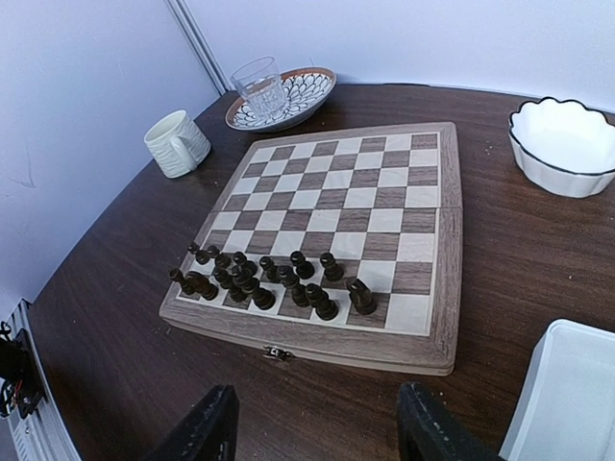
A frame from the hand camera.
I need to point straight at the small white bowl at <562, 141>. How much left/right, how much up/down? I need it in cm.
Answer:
Right by 29.4 centimetres, then up by 6.2 centimetres.
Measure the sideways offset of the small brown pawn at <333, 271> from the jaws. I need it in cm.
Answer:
Right by 1.5 centimetres.
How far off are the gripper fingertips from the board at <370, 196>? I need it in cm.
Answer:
25.0 centimetres.
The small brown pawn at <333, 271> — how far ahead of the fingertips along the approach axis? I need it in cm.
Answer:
16.6 centimetres.
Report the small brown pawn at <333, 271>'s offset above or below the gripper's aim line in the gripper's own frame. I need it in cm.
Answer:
Down by 5.2 centimetres.
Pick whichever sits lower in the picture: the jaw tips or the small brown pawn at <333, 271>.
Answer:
The jaw tips.
